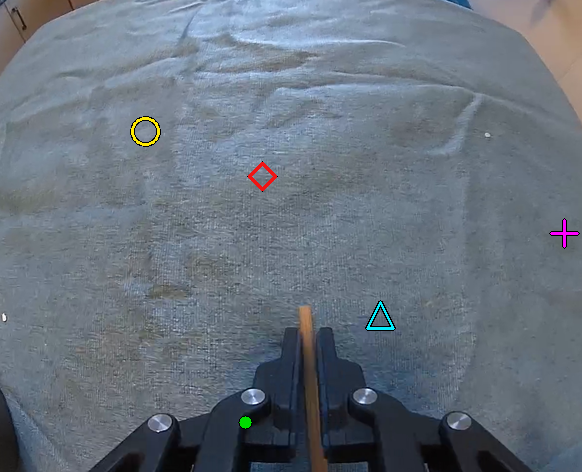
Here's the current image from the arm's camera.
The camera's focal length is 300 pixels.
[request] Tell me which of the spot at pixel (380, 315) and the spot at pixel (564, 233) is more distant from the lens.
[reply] spot at pixel (564, 233)
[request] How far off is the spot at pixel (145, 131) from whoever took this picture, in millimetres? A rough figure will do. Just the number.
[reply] 160
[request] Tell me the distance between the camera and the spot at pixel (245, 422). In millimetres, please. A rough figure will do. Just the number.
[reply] 67
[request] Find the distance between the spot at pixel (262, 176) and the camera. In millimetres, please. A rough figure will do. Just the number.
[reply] 151
